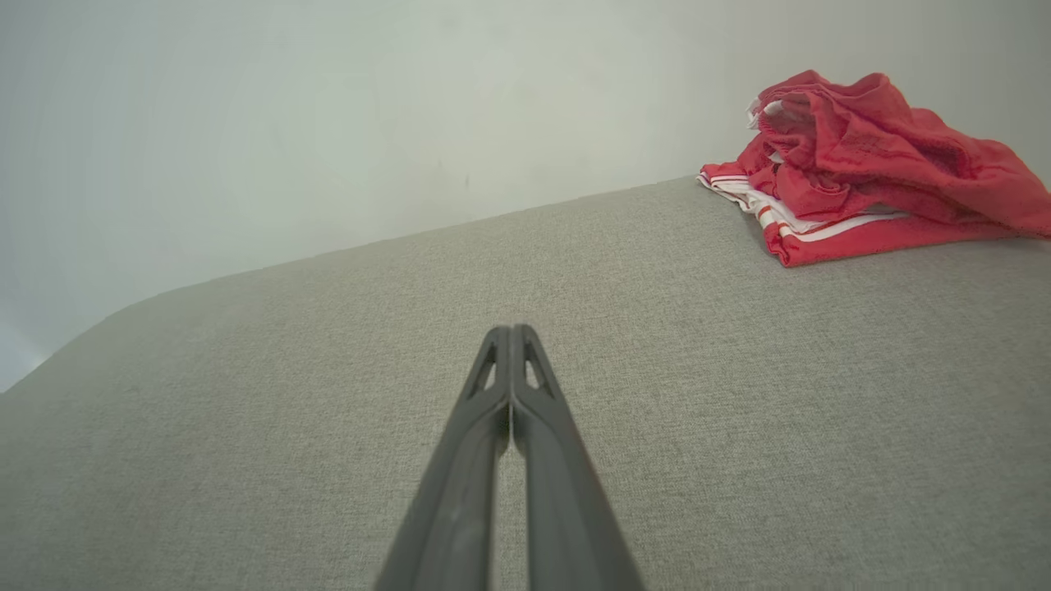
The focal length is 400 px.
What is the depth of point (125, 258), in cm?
73.1
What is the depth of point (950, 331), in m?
0.193
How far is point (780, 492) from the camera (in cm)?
15.7
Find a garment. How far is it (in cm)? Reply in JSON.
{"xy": [874, 181], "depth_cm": 24.9}
